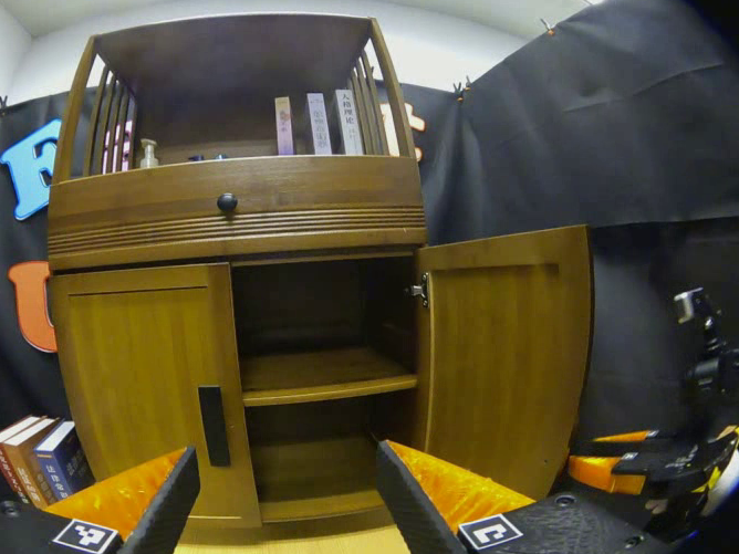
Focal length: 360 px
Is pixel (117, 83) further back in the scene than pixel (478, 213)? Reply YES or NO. NO
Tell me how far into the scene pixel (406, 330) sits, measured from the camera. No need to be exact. Looks like 0.59 m.
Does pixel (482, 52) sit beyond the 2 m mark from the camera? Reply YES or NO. NO
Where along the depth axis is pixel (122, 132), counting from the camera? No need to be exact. Around 0.59 m.
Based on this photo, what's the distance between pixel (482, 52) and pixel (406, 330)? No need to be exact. It comes to 1.62 m.
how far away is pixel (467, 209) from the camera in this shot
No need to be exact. Estimated at 1.24 m.
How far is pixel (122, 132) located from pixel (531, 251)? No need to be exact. 0.82 m or so.
